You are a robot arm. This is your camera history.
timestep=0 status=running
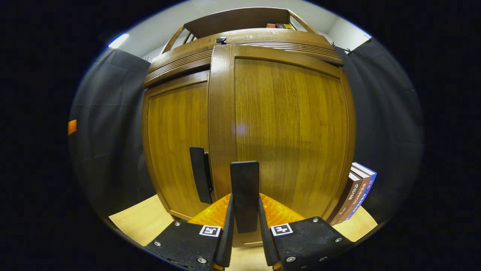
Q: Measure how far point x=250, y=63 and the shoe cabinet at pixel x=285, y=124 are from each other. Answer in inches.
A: 5.8
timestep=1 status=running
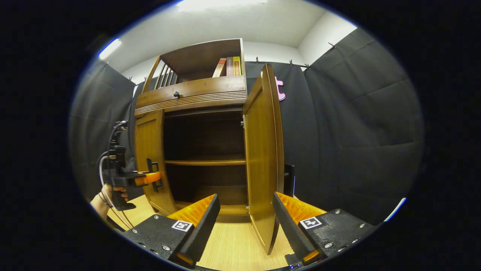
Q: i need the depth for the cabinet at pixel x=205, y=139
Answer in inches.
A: 32.5
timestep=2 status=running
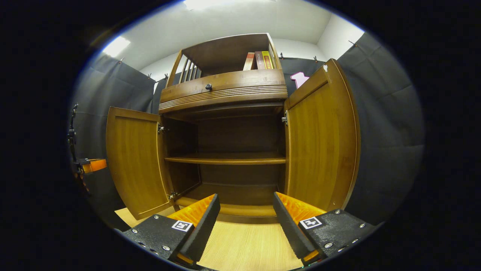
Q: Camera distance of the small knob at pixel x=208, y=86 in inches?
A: 16.1
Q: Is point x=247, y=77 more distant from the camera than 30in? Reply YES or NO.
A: NO
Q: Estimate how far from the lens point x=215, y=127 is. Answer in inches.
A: 33.1
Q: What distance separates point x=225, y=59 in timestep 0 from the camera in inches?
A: 6.9
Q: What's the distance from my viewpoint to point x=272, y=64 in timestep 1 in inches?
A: 39.4
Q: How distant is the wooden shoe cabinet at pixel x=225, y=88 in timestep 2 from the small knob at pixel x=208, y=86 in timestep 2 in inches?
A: 2.7
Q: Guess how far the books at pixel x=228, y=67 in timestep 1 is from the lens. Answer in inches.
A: 23.8
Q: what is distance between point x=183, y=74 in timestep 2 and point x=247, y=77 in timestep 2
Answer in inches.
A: 22.4
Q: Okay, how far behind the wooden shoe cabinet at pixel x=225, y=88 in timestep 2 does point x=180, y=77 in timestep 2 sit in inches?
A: 27.7
